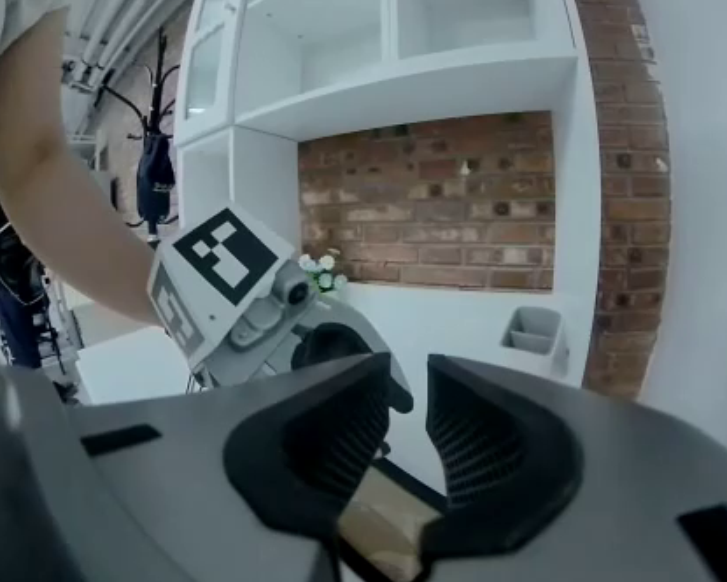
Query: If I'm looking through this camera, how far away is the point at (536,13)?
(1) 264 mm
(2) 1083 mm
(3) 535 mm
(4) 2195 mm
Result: 1
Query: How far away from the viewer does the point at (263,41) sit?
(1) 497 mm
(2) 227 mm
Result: 1
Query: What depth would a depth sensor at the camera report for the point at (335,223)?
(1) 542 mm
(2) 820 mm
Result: 2
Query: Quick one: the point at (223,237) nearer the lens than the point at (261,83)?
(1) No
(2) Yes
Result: 2
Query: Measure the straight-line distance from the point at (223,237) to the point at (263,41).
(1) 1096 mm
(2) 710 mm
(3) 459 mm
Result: 2
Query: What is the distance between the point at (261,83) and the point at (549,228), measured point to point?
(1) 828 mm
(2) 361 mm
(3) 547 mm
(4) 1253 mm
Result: 1
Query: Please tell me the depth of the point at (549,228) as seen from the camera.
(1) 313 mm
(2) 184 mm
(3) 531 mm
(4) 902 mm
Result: 3
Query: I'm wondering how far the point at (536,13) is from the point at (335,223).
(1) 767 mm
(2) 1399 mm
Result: 1
